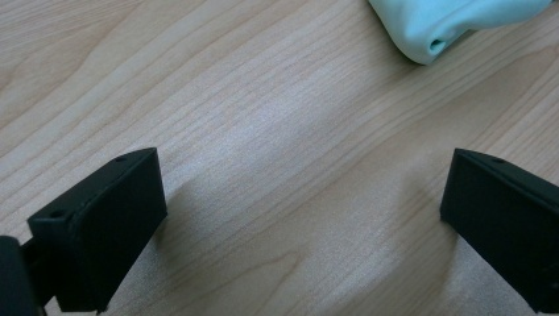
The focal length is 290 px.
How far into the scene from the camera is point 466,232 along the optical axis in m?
0.08

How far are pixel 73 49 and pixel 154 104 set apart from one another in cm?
5.0

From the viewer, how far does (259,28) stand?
0.13 metres

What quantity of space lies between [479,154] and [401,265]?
4.0 cm

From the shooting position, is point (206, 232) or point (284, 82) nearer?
point (206, 232)

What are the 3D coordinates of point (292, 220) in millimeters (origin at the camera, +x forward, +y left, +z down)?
(94, -4, 20)

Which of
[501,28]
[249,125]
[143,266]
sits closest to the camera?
[143,266]

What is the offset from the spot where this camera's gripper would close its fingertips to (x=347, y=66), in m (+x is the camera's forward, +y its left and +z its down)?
(0.008, -0.019, -0.041)

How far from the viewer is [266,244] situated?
3.58 inches

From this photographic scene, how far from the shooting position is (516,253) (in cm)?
6.3

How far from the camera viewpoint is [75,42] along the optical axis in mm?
125

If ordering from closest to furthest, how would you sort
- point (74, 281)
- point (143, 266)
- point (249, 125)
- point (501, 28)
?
1. point (74, 281)
2. point (143, 266)
3. point (249, 125)
4. point (501, 28)

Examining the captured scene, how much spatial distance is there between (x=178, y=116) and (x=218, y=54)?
0.03 m

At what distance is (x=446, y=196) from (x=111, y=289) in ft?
0.29

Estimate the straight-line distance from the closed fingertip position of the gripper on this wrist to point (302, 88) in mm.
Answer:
30

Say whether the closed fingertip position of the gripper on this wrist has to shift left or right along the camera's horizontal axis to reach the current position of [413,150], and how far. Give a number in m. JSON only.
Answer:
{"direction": "right", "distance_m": 0.039}

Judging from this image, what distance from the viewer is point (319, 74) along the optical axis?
0.12 metres

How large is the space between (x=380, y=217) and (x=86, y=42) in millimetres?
142

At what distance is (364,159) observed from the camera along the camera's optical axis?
10.3 centimetres

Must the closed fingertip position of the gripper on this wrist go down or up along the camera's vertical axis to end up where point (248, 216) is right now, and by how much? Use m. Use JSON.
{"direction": "down", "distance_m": 0.017}

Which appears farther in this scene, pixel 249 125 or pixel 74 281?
pixel 249 125

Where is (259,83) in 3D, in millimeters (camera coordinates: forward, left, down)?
(116, 8, -30)

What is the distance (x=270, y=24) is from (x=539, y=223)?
11.8 centimetres

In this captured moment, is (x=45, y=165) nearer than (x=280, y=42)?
Yes

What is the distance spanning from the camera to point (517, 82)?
117mm

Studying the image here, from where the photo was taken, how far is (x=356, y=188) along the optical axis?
9.8cm

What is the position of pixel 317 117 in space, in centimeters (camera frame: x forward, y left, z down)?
(11.0, -1.4, -1.6)
